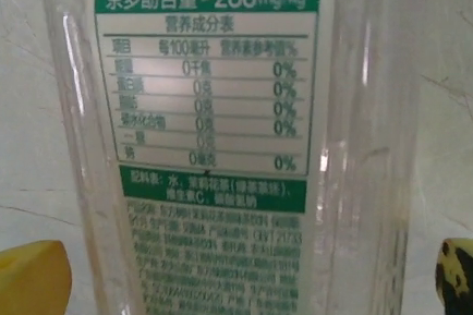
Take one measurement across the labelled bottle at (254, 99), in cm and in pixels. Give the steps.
Actual size ≈ 10.2 cm
Edges: (61, 99), (415, 99)
Size in the image = 415 - 61 = 354 px
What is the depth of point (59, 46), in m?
0.125
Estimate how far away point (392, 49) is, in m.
0.106
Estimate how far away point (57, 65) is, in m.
0.127
